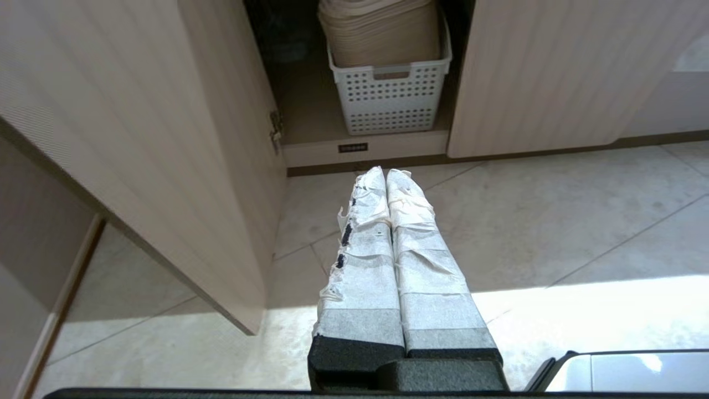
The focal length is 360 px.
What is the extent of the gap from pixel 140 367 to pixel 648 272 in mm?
1033

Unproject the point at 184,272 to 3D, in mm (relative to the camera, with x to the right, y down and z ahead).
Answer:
(-213, 84, 445)

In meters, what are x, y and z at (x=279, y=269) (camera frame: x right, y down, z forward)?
(-0.170, 0.143, 0.799)

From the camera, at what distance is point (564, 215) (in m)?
0.815

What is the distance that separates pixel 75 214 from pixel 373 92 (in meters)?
0.738

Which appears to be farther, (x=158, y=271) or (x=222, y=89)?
(x=158, y=271)

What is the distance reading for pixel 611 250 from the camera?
75.6 centimetres

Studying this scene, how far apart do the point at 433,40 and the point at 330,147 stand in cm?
32.5

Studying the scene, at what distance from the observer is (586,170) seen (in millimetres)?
879

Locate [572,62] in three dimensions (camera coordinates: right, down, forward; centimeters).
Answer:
(40.7, -26.9, 66.7)

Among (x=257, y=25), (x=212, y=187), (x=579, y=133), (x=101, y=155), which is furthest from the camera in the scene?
(x=257, y=25)

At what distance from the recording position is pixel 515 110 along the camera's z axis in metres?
0.761

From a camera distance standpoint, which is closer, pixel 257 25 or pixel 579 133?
pixel 579 133

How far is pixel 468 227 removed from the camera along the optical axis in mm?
819

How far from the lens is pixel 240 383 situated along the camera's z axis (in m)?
0.675

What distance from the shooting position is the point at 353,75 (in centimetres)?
75.0

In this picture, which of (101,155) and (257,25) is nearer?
(101,155)

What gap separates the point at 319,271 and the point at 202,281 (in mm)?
333

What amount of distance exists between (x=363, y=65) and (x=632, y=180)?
694 millimetres

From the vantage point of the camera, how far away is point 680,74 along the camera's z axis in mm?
718

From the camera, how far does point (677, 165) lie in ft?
2.834

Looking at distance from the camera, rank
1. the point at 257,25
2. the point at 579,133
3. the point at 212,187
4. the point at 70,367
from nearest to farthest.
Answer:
the point at 212,187 < the point at 70,367 < the point at 579,133 < the point at 257,25

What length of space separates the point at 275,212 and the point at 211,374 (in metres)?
0.340
